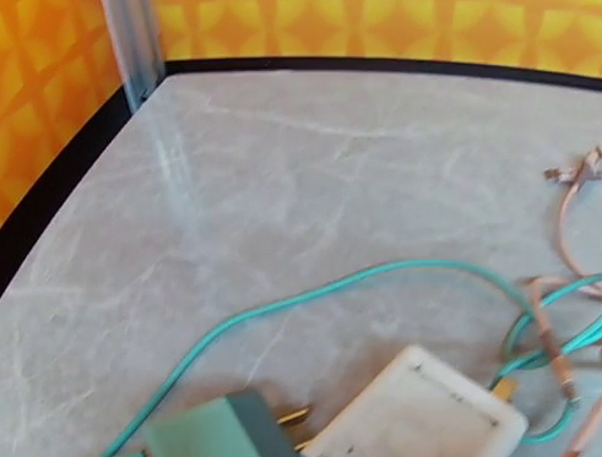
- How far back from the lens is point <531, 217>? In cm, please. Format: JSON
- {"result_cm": 25.8}
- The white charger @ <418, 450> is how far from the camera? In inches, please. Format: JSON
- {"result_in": 5.9}
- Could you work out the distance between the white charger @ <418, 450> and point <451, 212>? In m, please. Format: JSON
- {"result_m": 0.149}
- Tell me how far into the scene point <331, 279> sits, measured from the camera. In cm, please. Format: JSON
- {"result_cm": 24.3}
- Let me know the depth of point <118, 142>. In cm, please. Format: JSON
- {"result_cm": 36.3}
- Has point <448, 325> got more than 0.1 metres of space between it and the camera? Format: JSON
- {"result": true}
